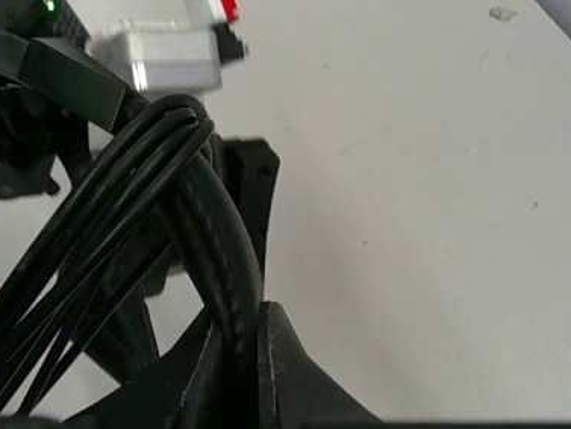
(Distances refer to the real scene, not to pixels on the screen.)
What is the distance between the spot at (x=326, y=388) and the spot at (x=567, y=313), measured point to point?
50.8 cm
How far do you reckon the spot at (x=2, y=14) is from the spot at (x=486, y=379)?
44.6 cm
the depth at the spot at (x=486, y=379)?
50.3 cm
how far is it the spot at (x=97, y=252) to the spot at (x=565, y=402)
48.8 cm
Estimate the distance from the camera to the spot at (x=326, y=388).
9.5 cm
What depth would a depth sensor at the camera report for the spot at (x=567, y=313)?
53.5 cm
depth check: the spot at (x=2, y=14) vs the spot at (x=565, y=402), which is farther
The spot at (x=565, y=402)
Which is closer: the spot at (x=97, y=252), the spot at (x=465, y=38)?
The spot at (x=97, y=252)
